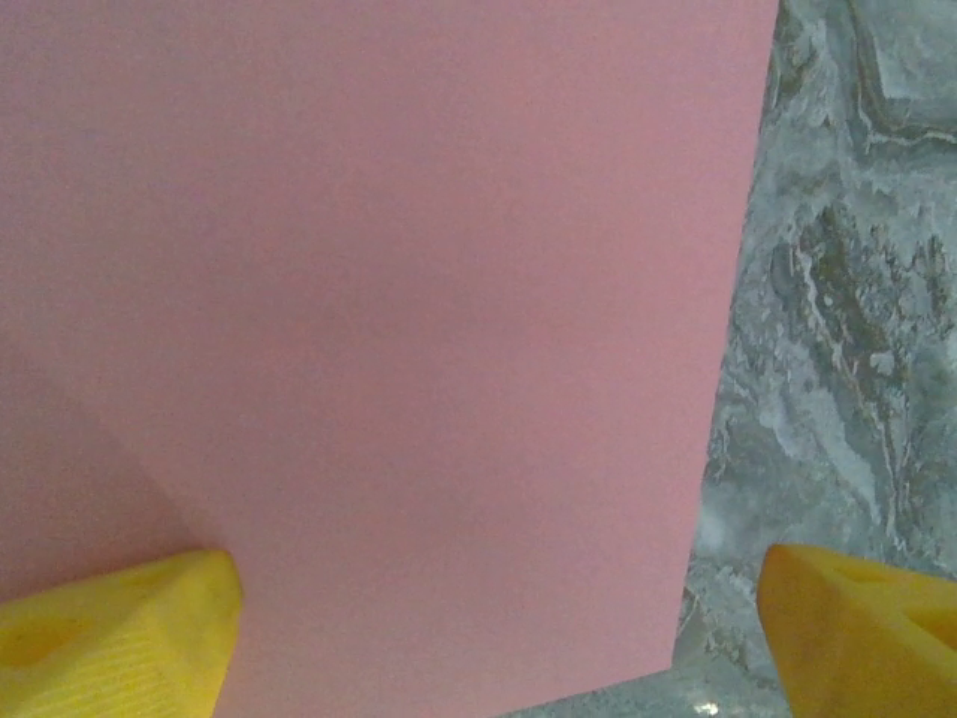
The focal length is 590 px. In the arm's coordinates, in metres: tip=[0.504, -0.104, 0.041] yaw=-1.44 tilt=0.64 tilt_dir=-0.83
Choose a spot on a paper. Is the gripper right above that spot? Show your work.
Paper: pixel (374, 299)
Spot straight below the gripper: (425, 527)
Offset right in the image ≈ -0.009 m
Offset up in the image ≈ 0.045 m
Image right, in the arm's axes = (cos(yaw), sin(yaw)) = (cos(-1.44), sin(-1.44)) = (0.130, -0.991)
Image up, in the arm's axes = (-sin(yaw), cos(yaw)) = (0.991, 0.130)
Move = offset right * image right + offset up * image up = -0.009 * (0.130, -0.991) + 0.045 * (0.991, 0.130) = (0.043, 0.015) m
Target = tip + move = (0.504, -0.104) + (0.043, 0.015) = (0.547, -0.089) m
Distance to move = sqrt(0.043^2 + 0.015^2) = 0.046 m
Lined up (within 0.02 m)? 0.046 >= 0.02, so no
